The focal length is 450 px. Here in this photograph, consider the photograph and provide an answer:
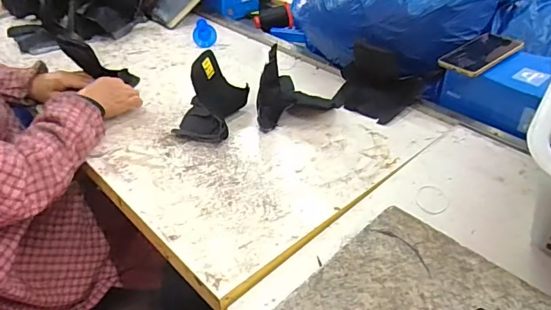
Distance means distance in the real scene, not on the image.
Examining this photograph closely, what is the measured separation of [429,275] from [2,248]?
1.991 ft

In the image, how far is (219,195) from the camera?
0.679m

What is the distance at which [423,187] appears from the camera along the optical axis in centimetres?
68.8

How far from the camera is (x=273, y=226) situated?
62.7cm

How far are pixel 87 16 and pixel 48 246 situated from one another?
1.938 feet

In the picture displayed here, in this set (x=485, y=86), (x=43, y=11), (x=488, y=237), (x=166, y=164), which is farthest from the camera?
(x=43, y=11)

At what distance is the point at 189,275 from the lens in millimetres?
574

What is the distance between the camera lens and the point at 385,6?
0.855m

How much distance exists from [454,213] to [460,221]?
0.61 inches

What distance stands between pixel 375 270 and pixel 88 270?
0.566 m

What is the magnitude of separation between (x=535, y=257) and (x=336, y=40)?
1.809 feet

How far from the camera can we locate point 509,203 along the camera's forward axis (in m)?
0.664

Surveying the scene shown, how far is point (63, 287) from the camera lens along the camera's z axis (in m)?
0.809

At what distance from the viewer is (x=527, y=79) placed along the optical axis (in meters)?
0.771

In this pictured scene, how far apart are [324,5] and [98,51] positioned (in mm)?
545

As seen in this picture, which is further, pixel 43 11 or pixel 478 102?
pixel 43 11

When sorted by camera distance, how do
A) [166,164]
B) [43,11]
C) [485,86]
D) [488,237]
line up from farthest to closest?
[43,11]
[485,86]
[166,164]
[488,237]

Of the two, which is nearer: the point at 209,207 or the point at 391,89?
the point at 209,207

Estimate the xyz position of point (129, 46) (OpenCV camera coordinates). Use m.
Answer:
(-0.357, -0.266, 1.107)

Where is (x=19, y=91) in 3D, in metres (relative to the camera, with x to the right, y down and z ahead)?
(-0.475, -0.117, 0.839)

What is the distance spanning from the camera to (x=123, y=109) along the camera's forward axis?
82.2 cm

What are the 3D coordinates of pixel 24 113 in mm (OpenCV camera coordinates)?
(-483, -79, 869)

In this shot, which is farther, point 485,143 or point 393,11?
point 393,11
